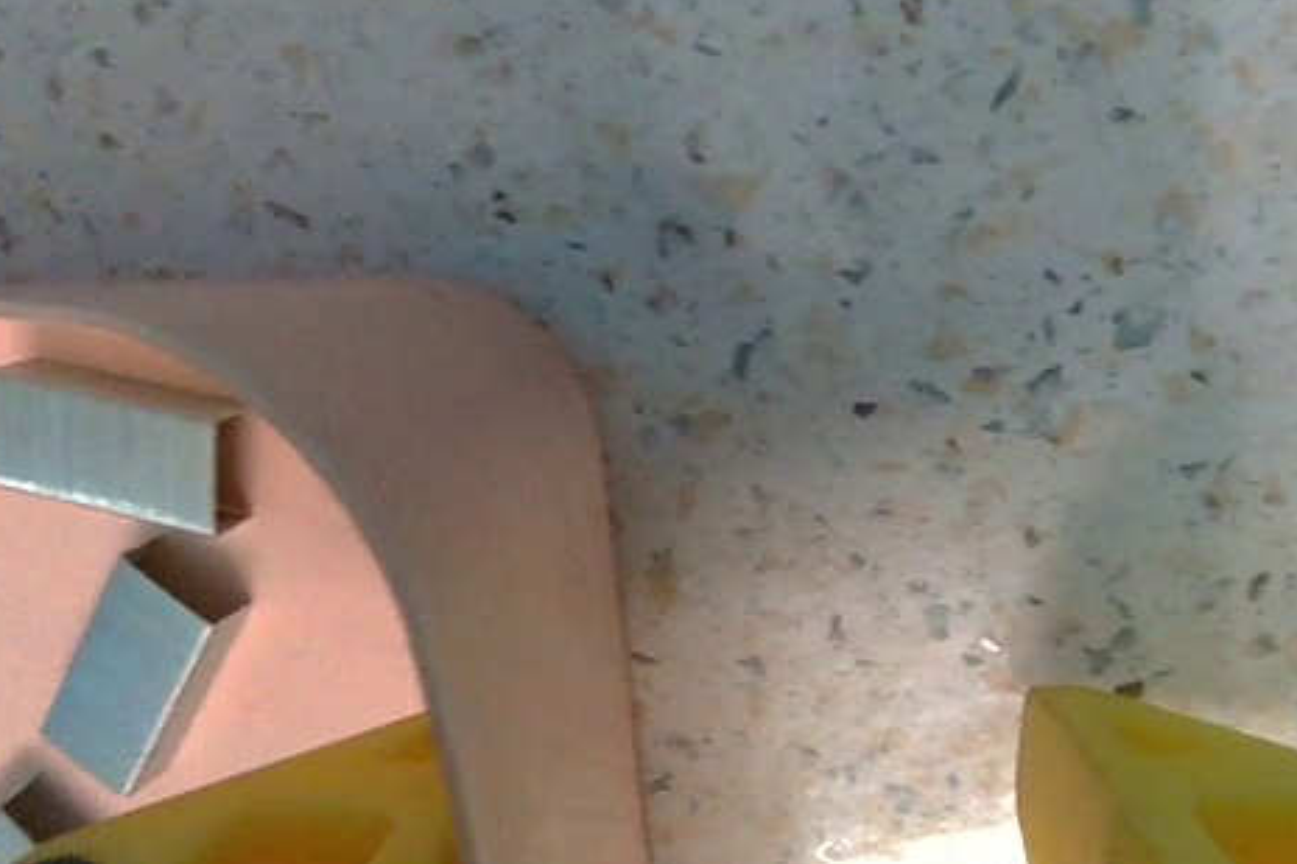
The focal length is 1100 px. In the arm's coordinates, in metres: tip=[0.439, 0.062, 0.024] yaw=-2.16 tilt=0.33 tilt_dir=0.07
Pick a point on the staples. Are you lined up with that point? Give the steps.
Staples: pixel (110, 445)
Where the gripper would land: (811, 672)
Offset right in the image ~ -0.070 m
Offset up in the image ~ 0.020 m
Image right, in the arm's axes = (cos(yaw), sin(yaw)) = (cos(-2.16), sin(-2.16)) = (-0.556, -0.831)
Image up, in the arm's axes = (-sin(yaw), cos(yaw)) = (0.831, -0.556)
Move = offset right * image right + offset up * image up = -0.070 * (-0.556, -0.831) + 0.020 * (0.831, -0.556) = (0.056, 0.047) m
Target = tip + move = (0.439, 0.062) + (0.056, 0.047) = (0.495, 0.109) m
Length of the move = sqrt(0.056**2 + 0.047**2) = 0.073 m
Lined up (within 0.02 m)? 0.073 >= 0.02, so no
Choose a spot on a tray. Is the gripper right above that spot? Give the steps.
Tray: pixel (518, 546)
Where the gripper would land: (811, 672)
Offset right in the image ~ -0.017 m
Offset up in the image ~ 0.021 m
Image right, in the arm's axes = (cos(yaw), sin(yaw)) = (cos(-2.16), sin(-2.16)) = (-0.556, -0.831)
Image up, in the arm's axes = (-sin(yaw), cos(yaw)) = (0.831, -0.556)
Move = offset right * image right + offset up * image up = -0.017 * (-0.556, -0.831) + 0.021 * (0.831, -0.556) = (0.027, 0.002) m
Target = tip + move = (0.439, 0.062) + (0.027, 0.002) = (0.466, 0.064) m
Length of the move = sqrt(0.027**2 + 0.002**2) = 0.027 m
Lined up (within 0.02 m)? 0.027 >= 0.02, so no
